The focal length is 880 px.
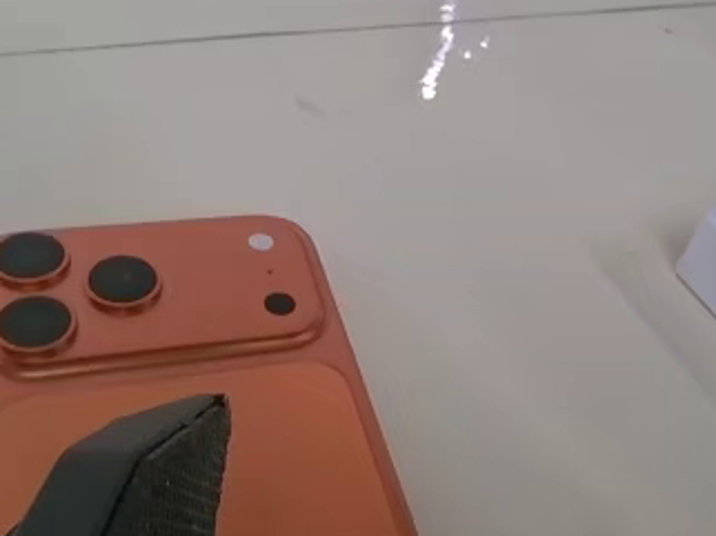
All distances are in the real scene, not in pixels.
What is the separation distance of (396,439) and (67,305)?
71 mm

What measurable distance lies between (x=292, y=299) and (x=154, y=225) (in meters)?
0.037

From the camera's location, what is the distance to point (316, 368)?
178 mm

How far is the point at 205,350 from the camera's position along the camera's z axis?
177 mm

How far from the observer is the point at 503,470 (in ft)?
0.566

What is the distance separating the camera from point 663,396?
0.196 meters

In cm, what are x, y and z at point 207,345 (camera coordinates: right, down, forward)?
(-3.0, 1.6, 17.8)

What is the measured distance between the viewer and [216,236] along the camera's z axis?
0.657ft

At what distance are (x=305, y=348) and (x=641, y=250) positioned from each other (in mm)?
104

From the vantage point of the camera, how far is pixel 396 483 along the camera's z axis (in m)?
0.161

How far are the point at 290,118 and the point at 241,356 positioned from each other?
0.095m

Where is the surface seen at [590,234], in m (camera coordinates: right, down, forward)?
(0.063, -0.009, 0.236)

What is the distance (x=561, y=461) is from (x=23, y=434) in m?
0.104

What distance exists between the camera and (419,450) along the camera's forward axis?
6.86 inches

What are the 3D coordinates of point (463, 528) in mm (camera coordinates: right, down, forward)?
(20, 49, 161)

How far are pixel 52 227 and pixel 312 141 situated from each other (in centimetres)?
7.9

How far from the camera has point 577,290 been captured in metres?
0.219

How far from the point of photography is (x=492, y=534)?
0.526ft
